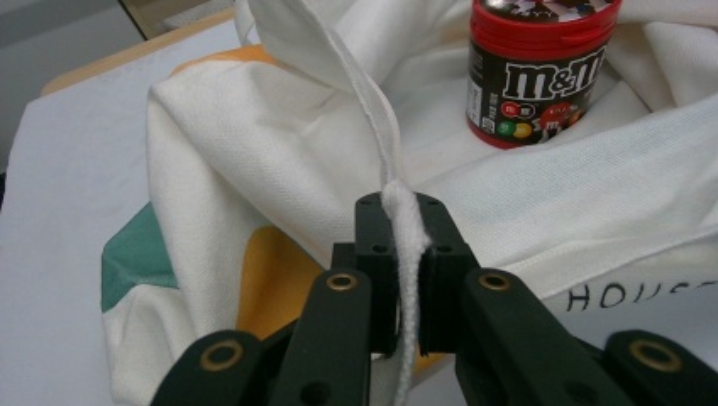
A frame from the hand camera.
distance from camera to the point at (x=449, y=342) - 3.2 inches
the point at (x=527, y=264) distance from lens - 4.6 inches
viewer distance to the point at (x=674, y=144) - 4.6 inches
the point at (x=73, y=151) camera depth - 11.5 inches
